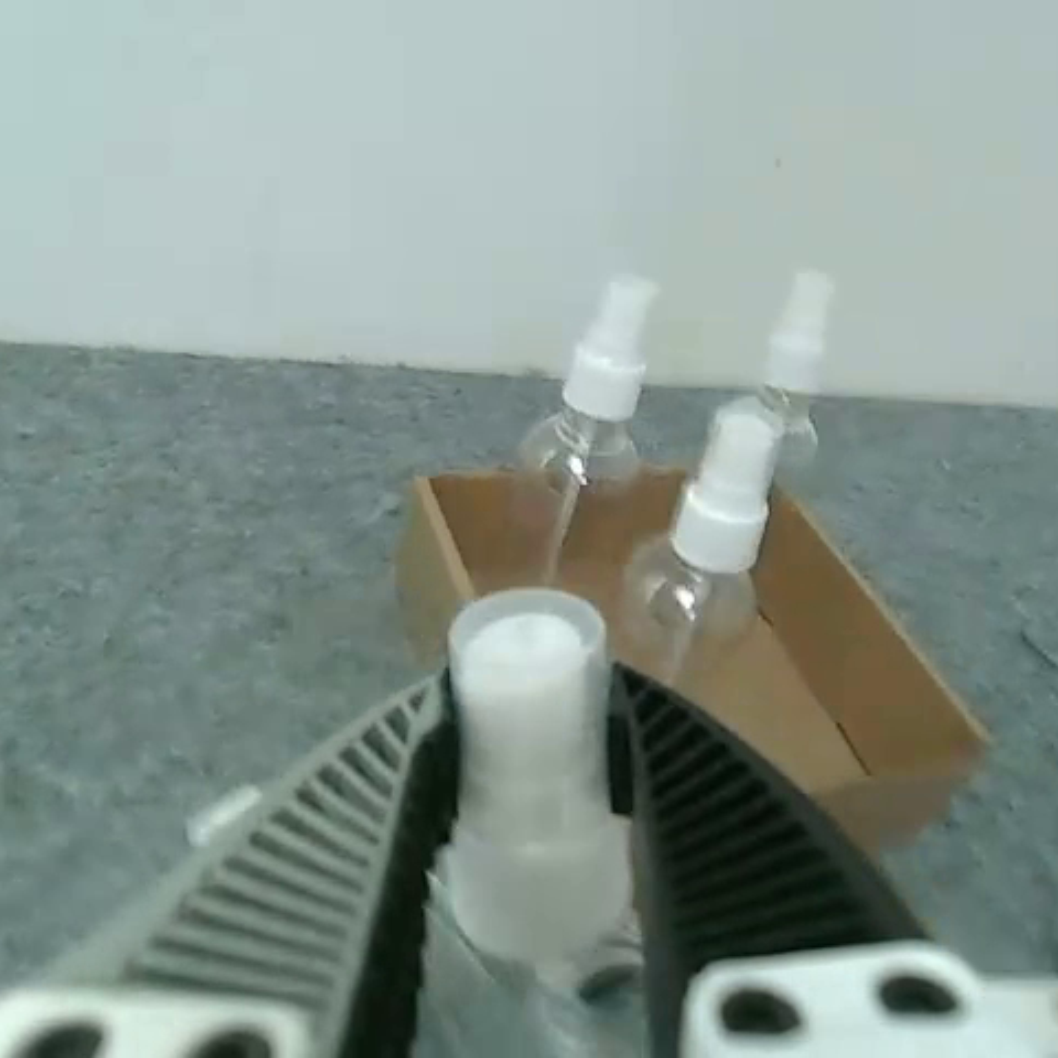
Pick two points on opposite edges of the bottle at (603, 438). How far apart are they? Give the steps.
True size ≈ 3.2 cm
Opposite edges: (556, 412), (641, 459)
Size in pixels = sqrt((641 - 556)^2 + (459 - 412)^2) = 97 px
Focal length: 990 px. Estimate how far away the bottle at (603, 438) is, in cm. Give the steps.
Depth = focal length * true size / size in pixels = 990 * 3.2 / 97 = 32.7 cm
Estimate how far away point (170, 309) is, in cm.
44.1
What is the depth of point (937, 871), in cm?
33.3
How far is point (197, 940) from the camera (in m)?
0.082
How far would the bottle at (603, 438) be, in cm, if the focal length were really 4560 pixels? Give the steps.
Depth = focal length * true size / size in pixels = 4560 * 3.2 / 97 = 150.4 cm
